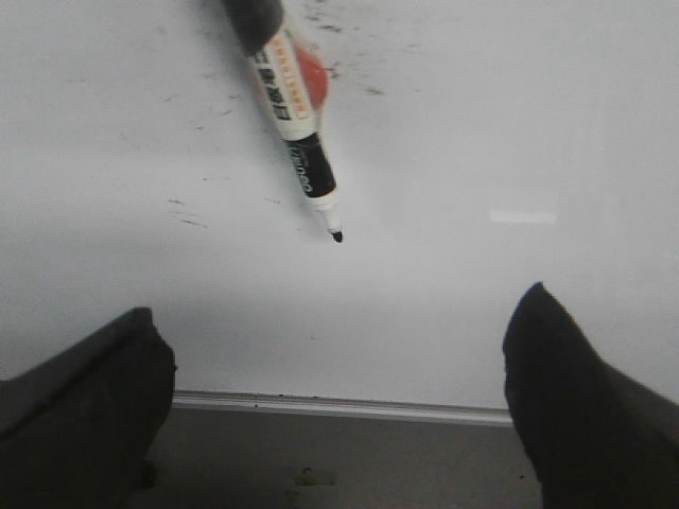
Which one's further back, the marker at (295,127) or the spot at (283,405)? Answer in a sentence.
Of the marker at (295,127) and the spot at (283,405), the one with the larger depth is the spot at (283,405).
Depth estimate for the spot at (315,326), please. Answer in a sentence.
Relative to the camera, the spot at (315,326) sits at a depth of 30.0 centimeters.
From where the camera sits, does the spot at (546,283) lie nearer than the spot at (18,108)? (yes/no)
no
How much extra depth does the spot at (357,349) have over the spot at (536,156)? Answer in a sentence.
The spot at (357,349) is more remote from the camera than the spot at (536,156) by 7.6 centimeters.
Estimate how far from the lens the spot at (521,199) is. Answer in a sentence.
The range from the camera to the spot at (521,199) is 24.7 centimeters.
